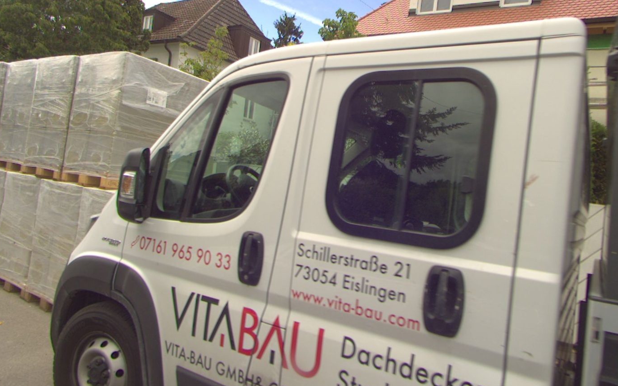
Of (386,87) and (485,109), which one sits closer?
(485,109)

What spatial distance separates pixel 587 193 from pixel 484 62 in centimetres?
51

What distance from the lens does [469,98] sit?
4.97 ft

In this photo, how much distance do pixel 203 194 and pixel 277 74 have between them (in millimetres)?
730

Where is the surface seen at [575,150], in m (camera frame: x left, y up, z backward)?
(-0.73, 0.11, -1.18)

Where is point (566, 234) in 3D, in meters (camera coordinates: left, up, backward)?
(-0.79, -0.12, -1.32)

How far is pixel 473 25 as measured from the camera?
4.57 feet

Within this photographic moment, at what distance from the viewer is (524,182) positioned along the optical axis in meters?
1.22

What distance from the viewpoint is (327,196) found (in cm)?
175

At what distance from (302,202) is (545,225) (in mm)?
945

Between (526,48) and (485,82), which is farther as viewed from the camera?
(485,82)

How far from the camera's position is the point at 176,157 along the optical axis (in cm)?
238

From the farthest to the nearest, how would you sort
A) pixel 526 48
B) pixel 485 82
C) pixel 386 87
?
1. pixel 386 87
2. pixel 485 82
3. pixel 526 48

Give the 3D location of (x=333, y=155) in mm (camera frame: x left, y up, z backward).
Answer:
(-97, 149, -1798)

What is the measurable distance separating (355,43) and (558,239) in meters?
1.06

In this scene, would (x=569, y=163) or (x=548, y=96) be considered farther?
(x=548, y=96)

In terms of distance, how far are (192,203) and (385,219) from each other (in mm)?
1080

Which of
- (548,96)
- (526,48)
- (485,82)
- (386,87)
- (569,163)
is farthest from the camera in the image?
(386,87)

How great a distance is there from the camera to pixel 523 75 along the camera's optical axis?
1367 millimetres

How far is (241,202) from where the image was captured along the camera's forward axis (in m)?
2.04

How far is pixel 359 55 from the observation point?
1.81 meters

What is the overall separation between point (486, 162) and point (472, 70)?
0.33 meters

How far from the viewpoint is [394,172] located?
2.08 meters
